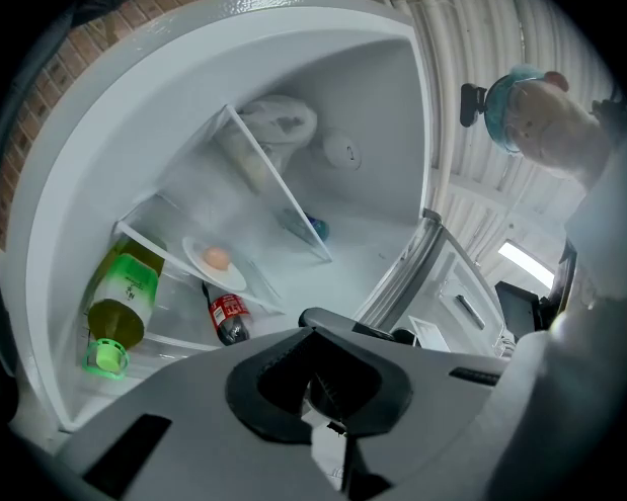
is the point at column 452, row 263 further away than 20 centimetres from cam
(yes/no)
Answer:
yes
Find how much deeper the point at column 253, row 304 is than the point at column 320, row 141 in this image. Tell me briefly.
Answer:
About 10.6 centimetres.
what is distance of the point at column 263, row 291 to the camera
Tell me briefly.
Answer:
It's roughly 47.4 centimetres from the lens.
Is the point at column 366, row 112 in front of the point at column 240, row 139, as seen from the camera? (yes/no)
Answer:
yes
70 centimetres — is the point at column 287, row 288 closer than that to the camera? (yes/no)
Answer:
yes
